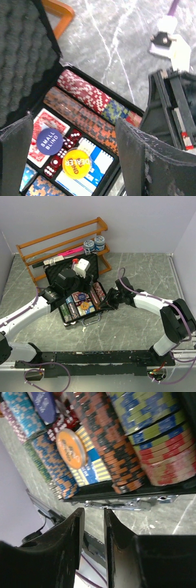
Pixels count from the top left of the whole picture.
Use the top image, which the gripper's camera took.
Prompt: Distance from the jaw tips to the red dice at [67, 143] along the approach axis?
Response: Only counting the approach direction, the red dice at [67, 143] is forward of the fingertip plane by 6.0 centimeters.

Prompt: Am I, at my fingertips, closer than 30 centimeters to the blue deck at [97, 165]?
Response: Yes

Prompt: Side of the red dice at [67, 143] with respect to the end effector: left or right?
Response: To line up with the red dice at [67, 143], the gripper must shift left.

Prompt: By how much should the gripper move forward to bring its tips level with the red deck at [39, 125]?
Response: The approach-axis offset between the TCP and the red deck at [39, 125] is 9.0 centimeters.

